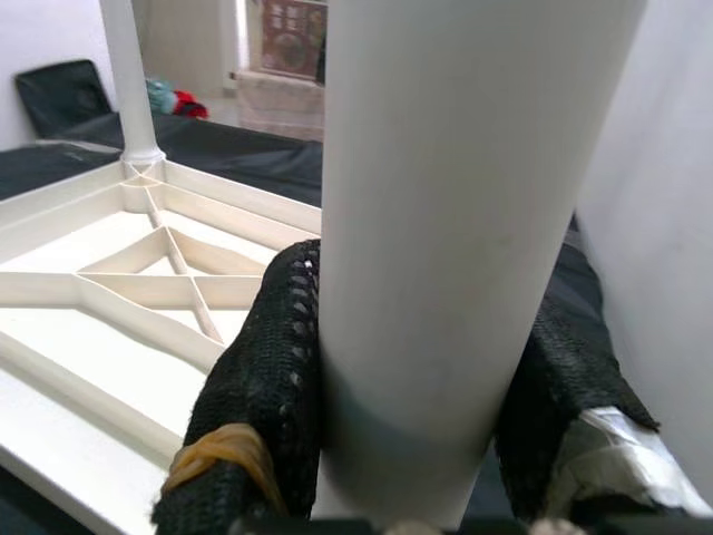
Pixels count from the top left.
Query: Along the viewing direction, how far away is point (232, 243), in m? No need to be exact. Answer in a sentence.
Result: From the lens, point (232, 243) is about 0.51m away.
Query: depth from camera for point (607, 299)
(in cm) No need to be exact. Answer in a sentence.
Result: The z-distance from the camera to point (607, 299) is 56cm.
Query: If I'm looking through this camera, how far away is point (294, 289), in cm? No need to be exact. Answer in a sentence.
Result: The distance between the lens and point (294, 289) is 7cm.
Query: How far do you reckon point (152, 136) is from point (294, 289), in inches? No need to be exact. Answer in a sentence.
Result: The segment joining point (152, 136) and point (294, 289) has a length of 23in.
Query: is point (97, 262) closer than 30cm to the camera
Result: No.
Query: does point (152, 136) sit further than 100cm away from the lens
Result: No.
